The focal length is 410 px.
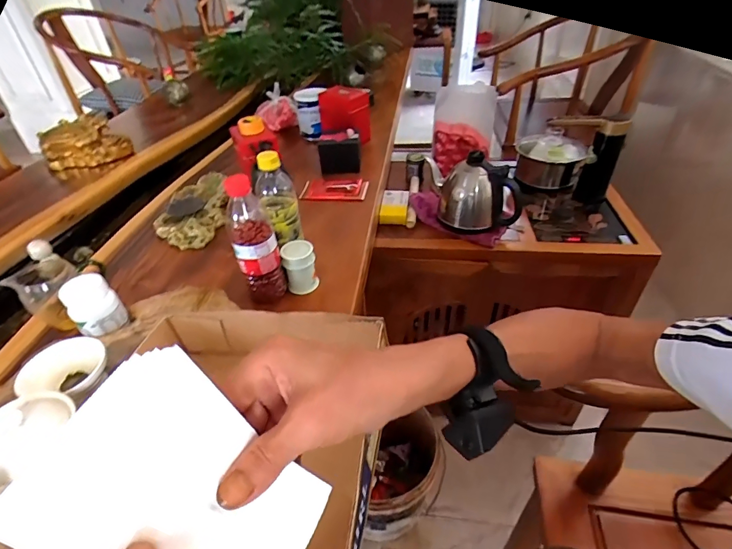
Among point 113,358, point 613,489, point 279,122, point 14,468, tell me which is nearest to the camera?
point 14,468

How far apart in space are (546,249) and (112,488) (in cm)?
84.4

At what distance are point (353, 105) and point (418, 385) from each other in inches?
36.98

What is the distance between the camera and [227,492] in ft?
0.73

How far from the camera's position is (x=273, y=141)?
878mm

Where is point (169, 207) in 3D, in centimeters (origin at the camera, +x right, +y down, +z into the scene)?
(-41.5, -14.1, 86.8)

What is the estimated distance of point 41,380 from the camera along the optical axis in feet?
1.45

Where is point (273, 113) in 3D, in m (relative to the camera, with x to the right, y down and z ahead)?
(-0.275, -0.478, 1.216)

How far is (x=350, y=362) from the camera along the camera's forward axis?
25.7cm

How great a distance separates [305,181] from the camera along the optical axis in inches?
38.85

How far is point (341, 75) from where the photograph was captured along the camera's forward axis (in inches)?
58.27

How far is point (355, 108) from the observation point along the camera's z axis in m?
1.06

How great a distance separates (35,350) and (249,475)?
58.0 centimetres

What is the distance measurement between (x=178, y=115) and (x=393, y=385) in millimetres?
1508

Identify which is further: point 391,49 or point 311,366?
point 391,49

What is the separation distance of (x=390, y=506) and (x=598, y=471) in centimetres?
42.0

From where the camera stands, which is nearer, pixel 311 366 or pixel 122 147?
pixel 311 366

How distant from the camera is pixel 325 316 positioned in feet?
1.47

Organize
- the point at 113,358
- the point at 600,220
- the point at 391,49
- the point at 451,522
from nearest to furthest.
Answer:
the point at 113,358 < the point at 600,220 < the point at 451,522 < the point at 391,49

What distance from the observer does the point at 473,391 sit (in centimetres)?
31.9

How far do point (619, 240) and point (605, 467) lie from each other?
0.49 m

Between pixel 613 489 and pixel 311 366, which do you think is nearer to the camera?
pixel 311 366

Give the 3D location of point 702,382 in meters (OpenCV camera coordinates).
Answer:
(0.242, 0.078, 0.295)
